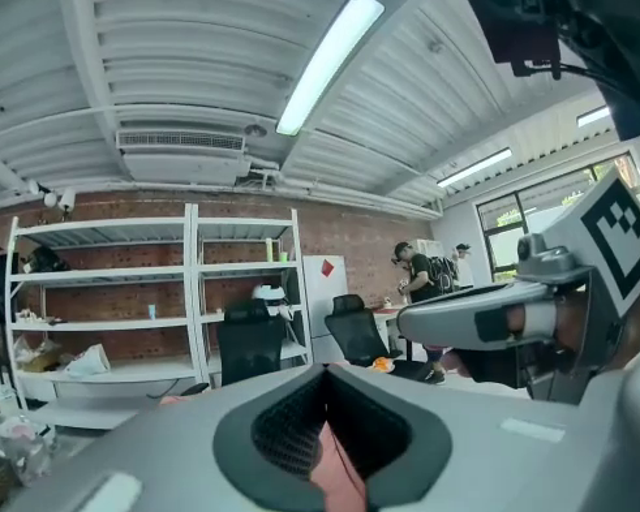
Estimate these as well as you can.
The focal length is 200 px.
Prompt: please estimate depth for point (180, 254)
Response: 6.6 feet.

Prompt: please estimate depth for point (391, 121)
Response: 6.5 feet.

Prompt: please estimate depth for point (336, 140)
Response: 7.2 feet.

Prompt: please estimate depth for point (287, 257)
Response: 6.6 feet.

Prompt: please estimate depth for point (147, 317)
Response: 5.6 feet.

